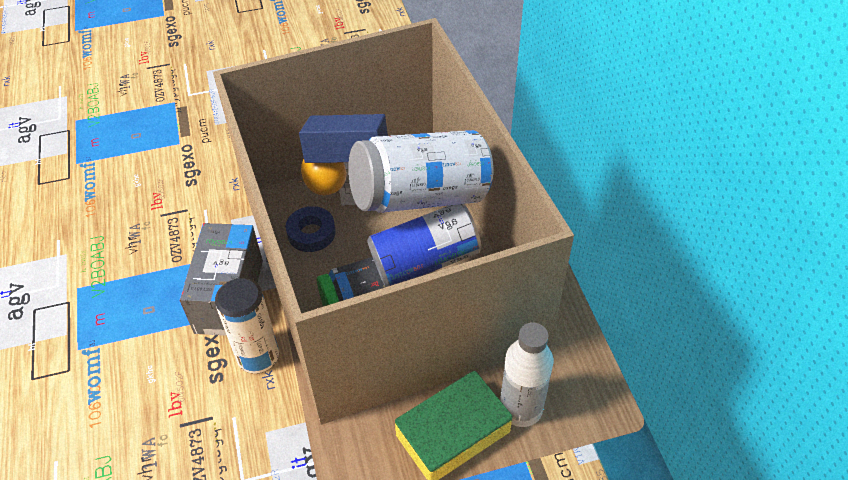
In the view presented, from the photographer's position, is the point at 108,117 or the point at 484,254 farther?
the point at 108,117

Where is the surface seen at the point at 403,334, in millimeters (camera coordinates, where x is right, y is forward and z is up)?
(-22, 876, -101)

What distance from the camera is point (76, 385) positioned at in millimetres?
998

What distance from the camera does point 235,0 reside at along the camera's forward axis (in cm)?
148.9

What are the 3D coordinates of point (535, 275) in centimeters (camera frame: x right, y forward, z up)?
(12.1, 88.4, -3.8)

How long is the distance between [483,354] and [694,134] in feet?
1.819

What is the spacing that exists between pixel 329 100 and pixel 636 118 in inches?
24.41

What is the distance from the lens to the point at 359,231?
44.87 inches

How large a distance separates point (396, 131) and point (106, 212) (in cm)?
43.4

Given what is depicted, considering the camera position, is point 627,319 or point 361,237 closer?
point 361,237

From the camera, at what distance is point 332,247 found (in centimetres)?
112.3

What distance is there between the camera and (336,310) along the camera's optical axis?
0.798 meters

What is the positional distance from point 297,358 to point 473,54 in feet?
5.537

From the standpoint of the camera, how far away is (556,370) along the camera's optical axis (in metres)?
1.001

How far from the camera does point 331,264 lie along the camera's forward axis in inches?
43.47

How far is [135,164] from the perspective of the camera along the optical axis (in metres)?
1.232

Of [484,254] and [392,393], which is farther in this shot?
[484,254]
